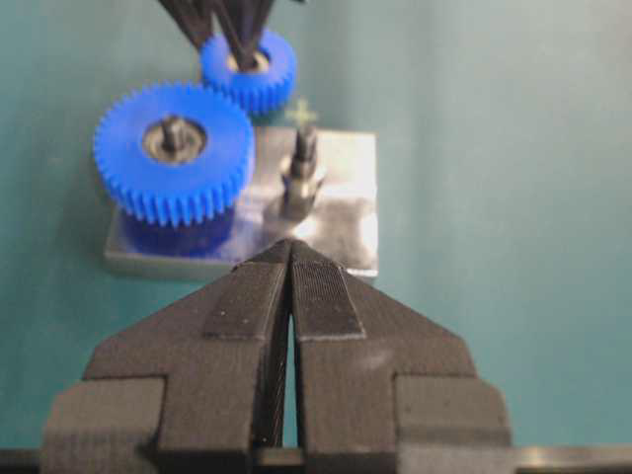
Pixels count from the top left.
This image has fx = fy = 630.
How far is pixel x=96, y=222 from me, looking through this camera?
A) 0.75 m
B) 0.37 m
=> B)
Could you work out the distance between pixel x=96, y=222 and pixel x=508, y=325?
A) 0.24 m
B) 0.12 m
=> A)
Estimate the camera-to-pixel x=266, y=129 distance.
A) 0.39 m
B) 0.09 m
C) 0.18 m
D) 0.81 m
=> A)
